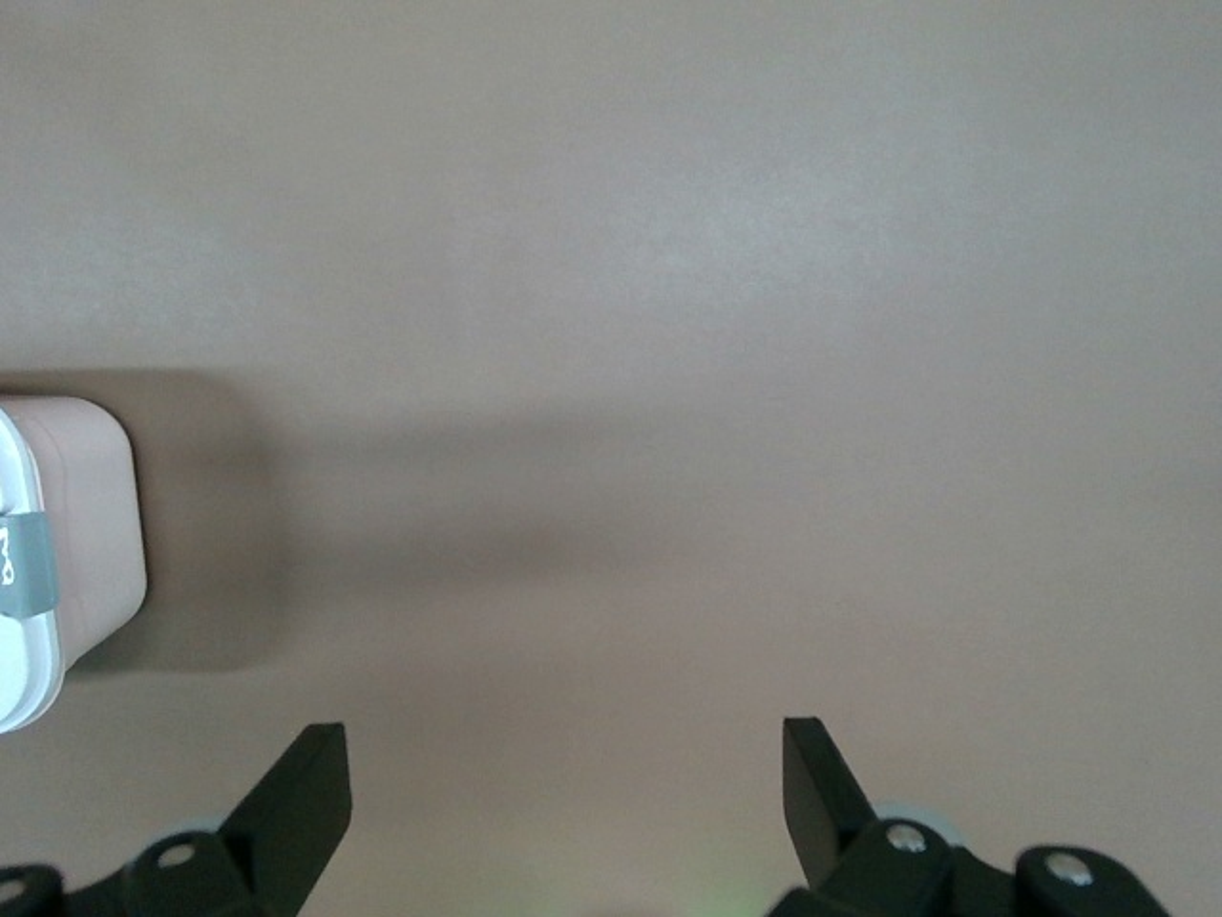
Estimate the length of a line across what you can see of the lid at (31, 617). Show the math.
Real size ≈ 18.1 cm
Endpoints: (31, 455), (31, 721)
Apparent size = 721 - 455 = 266 px
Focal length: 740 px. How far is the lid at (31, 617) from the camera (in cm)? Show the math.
Depth = focal length * real size / apparent size = 740 * 18.1 / 266 = 50.4 cm
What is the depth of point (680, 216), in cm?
55.8
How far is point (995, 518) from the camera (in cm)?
59.3
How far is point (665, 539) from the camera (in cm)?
60.7
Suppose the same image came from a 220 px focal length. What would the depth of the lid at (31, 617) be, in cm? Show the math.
Depth = focal length * real size / apparent size = 220 * 18.1 / 266 = 15.0 cm
